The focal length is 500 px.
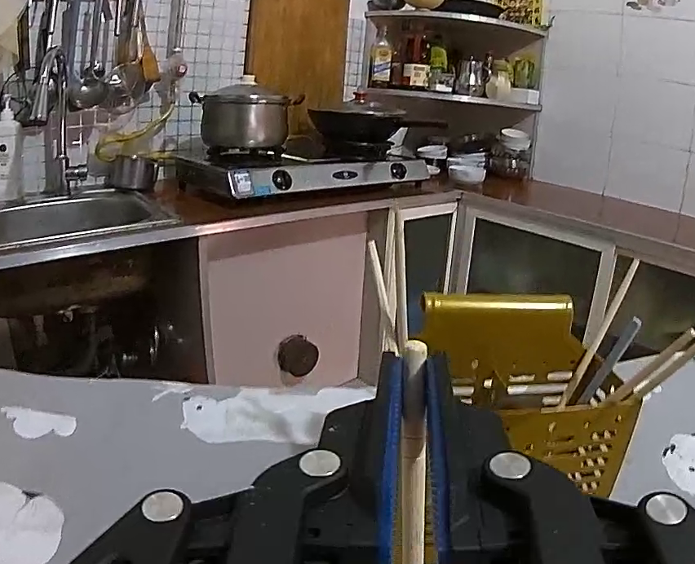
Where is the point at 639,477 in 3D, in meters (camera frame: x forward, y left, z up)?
(0.359, -0.245, -0.175)

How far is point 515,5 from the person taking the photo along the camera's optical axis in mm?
1857

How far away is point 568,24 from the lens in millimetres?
1698

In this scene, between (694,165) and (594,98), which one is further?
(594,98)

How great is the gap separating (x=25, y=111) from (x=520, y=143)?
1772 mm

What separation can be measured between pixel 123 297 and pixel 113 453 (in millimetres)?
756

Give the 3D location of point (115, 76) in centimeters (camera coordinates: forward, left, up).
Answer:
(123.3, 67.3, 55.9)

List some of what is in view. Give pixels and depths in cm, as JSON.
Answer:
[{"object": "yellow caddy", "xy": [577, 435], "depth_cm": 26.4}, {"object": "table", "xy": [5, 459], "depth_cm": 32.9}]

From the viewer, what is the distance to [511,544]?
0.066 m

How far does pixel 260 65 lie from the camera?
1.587 metres

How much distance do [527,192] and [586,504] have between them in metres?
1.740

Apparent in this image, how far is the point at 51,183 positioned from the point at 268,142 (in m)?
0.654

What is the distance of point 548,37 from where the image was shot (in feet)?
5.842

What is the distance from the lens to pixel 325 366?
1520 millimetres

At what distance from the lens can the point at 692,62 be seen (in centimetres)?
136.7

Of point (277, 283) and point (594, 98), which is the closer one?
point (277, 283)

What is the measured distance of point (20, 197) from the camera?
1175mm

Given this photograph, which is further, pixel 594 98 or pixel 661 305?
pixel 594 98
